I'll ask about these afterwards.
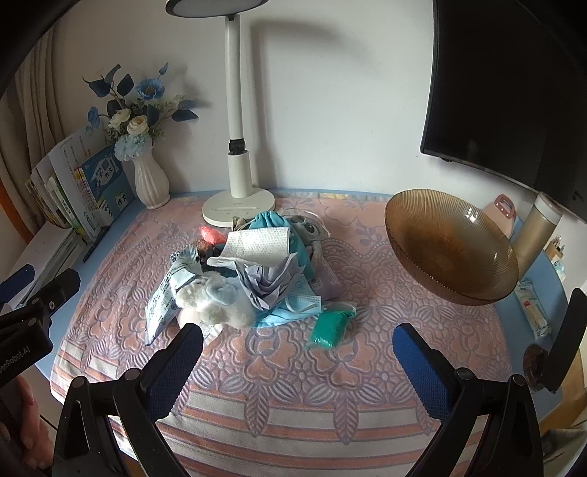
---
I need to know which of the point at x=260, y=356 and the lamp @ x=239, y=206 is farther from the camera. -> The lamp @ x=239, y=206
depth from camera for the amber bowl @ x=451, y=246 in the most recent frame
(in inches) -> 15.2 in
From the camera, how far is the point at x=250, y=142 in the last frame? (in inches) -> 18.4 in
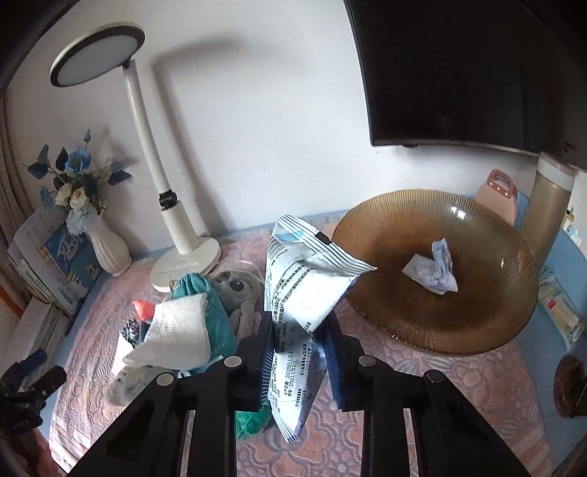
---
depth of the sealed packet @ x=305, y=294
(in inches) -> 4.0 in
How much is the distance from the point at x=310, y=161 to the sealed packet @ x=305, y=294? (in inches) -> 14.7 in
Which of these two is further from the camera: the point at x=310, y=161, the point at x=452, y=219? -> The point at x=310, y=161
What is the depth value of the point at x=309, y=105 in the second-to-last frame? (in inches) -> 15.7 in
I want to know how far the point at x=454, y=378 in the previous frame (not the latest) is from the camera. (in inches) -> 2.3 in
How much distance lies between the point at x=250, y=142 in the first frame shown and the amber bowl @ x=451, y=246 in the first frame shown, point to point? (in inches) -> 19.6 in
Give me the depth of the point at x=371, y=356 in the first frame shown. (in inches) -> 10.1 in
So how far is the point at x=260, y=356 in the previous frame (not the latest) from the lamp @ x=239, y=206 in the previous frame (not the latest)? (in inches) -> 12.2 in
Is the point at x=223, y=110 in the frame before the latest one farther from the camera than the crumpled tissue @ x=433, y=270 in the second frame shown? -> Yes
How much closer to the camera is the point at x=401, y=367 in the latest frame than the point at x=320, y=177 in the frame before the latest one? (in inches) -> 12.6 in
